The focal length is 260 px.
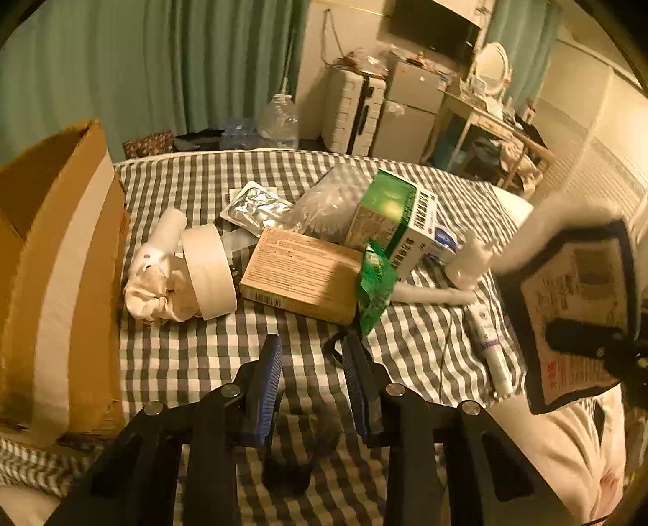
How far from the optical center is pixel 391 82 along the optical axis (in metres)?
1.224

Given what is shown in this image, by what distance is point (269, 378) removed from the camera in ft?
0.280

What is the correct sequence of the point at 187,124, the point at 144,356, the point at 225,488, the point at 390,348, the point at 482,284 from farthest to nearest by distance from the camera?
the point at 187,124, the point at 482,284, the point at 390,348, the point at 144,356, the point at 225,488

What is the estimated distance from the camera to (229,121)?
162.6cm

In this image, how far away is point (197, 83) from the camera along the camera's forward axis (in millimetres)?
1327

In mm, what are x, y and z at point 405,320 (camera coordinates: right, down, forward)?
(83, 57, 245)

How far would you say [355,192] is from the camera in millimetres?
283

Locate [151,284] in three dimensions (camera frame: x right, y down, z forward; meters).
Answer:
(-0.135, 0.015, 0.168)

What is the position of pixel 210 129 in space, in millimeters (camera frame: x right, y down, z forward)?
(-874, -1059, 1675)

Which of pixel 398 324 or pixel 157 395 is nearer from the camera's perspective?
pixel 157 395

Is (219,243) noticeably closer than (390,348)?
Yes

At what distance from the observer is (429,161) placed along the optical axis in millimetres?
1981

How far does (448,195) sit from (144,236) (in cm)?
46.5

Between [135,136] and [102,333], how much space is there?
4.994ft

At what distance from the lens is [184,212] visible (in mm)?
273

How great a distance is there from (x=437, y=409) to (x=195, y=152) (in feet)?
1.465

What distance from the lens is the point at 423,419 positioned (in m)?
0.062

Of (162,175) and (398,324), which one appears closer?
(398,324)

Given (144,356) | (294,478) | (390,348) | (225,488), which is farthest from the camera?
(390,348)

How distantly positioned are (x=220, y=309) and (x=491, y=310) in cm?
30.8

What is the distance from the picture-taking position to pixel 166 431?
0.052 m

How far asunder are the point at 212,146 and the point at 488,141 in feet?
5.979

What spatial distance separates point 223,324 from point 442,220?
0.336 metres
